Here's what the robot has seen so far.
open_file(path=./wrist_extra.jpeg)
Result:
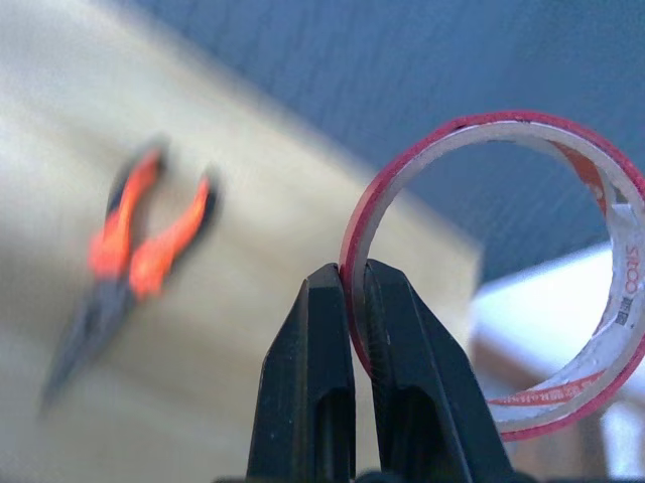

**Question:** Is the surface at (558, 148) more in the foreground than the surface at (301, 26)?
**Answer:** yes

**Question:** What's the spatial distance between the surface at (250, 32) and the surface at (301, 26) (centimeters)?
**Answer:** around 3.9 cm

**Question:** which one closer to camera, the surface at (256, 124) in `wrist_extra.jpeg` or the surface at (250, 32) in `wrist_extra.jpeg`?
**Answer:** the surface at (250, 32) in `wrist_extra.jpeg`

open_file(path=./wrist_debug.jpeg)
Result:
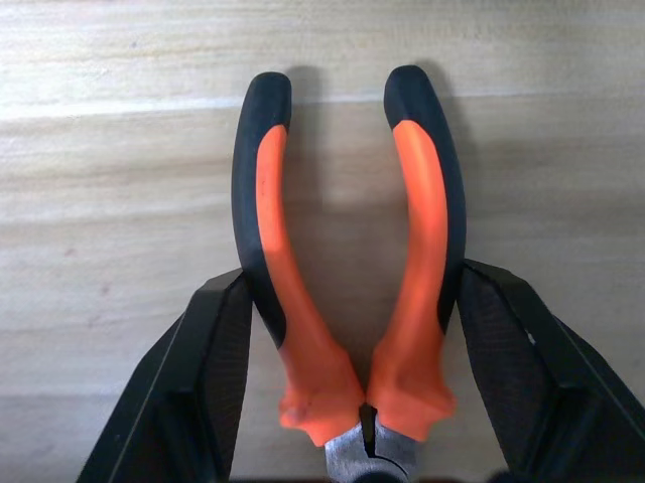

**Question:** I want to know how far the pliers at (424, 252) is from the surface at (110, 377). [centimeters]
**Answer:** around 9.3 cm

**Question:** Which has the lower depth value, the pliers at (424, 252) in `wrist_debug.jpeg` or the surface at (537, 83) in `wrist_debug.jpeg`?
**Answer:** the pliers at (424, 252) in `wrist_debug.jpeg`

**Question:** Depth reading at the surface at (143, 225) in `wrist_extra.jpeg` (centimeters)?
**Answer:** around 25.2 cm

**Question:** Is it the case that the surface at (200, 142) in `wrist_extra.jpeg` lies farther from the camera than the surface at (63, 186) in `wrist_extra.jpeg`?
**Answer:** yes

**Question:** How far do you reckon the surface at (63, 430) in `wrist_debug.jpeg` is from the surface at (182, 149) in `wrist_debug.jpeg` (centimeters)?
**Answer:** around 8.6 cm

